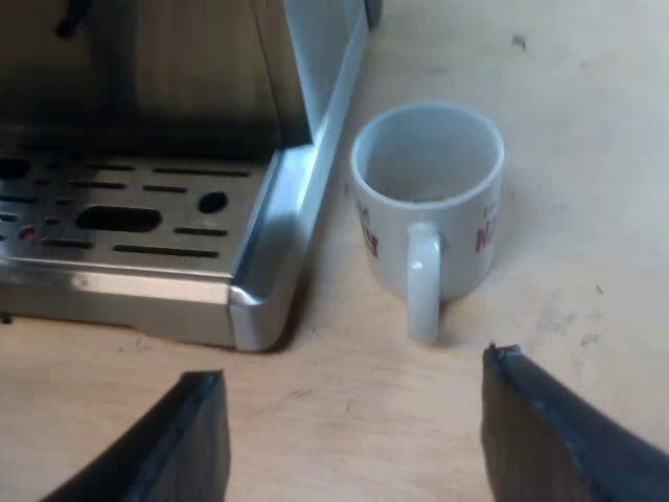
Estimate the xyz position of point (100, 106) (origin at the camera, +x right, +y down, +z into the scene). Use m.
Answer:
(-0.160, -0.103, 0.424)

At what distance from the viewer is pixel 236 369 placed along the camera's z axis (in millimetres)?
384

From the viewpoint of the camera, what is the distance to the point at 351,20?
48.8cm

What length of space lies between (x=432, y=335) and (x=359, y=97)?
252 millimetres

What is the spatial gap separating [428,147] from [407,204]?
7.4cm

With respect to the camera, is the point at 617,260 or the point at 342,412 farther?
the point at 617,260

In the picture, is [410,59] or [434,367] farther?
[410,59]

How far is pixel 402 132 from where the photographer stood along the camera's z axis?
374 mm

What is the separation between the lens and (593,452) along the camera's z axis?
8.3 centimetres

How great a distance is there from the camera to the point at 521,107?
49.3cm

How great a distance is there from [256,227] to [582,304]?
0.654ft

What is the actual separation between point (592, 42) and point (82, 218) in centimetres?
41.8

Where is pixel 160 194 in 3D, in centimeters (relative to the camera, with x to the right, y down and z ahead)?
(-11.5, -4.3, 40.2)

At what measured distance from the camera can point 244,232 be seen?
373 mm

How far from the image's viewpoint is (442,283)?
374mm

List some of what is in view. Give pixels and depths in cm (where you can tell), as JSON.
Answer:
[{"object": "mug", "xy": [429, 199]}, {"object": "wooden table", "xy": [585, 126], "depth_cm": 47.3}]

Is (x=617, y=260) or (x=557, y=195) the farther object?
(x=557, y=195)

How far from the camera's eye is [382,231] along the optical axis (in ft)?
1.143
